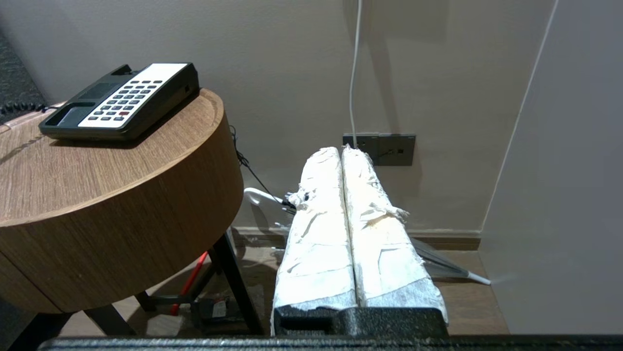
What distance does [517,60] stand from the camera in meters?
0.632

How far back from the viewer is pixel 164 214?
39.3cm

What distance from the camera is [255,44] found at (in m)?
0.671

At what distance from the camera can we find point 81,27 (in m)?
0.685

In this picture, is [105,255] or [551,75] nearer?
[105,255]

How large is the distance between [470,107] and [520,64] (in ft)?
0.401

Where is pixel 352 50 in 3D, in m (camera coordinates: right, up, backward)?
(0.082, 0.264, -0.657)

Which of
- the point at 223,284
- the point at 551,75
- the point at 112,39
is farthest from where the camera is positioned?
the point at 223,284

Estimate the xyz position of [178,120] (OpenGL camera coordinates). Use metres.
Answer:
(-0.215, 0.089, -0.499)

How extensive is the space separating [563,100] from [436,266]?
507 mm

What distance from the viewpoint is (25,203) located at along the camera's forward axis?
0.356m

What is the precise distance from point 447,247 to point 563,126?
0.509 metres

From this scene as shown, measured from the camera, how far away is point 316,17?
0.625m

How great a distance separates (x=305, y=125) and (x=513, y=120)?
0.477 m

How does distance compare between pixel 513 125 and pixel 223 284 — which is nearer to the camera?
pixel 513 125

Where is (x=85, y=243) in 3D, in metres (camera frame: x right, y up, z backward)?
(-0.257, -0.076, -0.352)

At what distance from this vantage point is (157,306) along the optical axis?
0.917m

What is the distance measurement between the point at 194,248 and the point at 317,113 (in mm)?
434

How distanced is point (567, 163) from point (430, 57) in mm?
317

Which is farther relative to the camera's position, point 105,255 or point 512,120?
point 512,120

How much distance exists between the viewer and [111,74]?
563 mm

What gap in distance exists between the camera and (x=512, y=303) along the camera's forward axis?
0.737 meters

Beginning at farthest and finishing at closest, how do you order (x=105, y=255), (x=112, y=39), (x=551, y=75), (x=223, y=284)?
(x=223, y=284)
(x=112, y=39)
(x=551, y=75)
(x=105, y=255)
